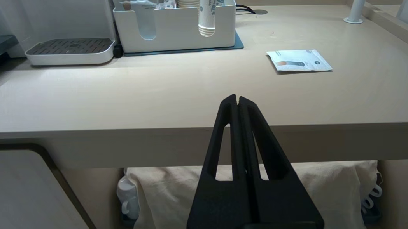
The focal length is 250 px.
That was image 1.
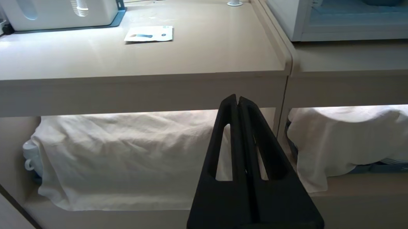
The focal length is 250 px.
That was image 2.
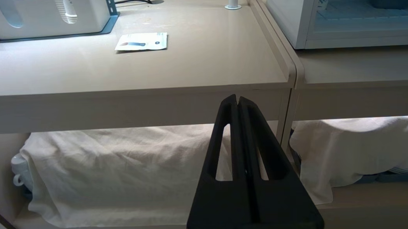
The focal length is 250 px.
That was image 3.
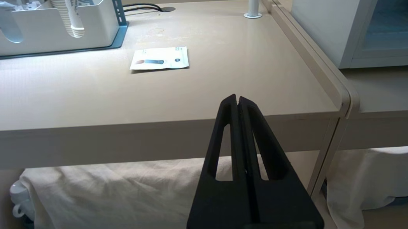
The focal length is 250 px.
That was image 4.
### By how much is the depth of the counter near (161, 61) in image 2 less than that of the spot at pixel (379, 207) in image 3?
21.8 cm

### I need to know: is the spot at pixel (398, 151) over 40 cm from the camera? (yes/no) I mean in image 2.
yes

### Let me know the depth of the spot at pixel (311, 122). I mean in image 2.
about 83.2 cm

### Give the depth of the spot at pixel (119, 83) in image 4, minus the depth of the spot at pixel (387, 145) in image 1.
8.6 cm

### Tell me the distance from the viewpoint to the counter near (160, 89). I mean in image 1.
about 49.8 cm

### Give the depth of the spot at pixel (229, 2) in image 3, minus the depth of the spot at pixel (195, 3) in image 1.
25.2 cm

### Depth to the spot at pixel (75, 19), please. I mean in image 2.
about 75.1 cm

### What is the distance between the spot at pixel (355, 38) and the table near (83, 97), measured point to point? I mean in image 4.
about 50.9 cm

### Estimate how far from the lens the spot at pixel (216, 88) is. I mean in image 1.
about 49.5 cm

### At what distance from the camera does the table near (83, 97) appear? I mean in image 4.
about 47.7 cm

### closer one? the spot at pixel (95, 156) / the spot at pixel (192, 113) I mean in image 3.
the spot at pixel (192, 113)

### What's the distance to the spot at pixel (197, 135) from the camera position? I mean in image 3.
about 79.0 cm

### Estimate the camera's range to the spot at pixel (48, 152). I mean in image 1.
about 45.9 cm

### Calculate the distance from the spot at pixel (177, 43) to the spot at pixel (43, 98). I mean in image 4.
about 32.6 cm

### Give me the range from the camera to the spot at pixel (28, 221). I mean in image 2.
about 89.6 cm

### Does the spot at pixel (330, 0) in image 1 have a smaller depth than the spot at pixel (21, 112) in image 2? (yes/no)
no

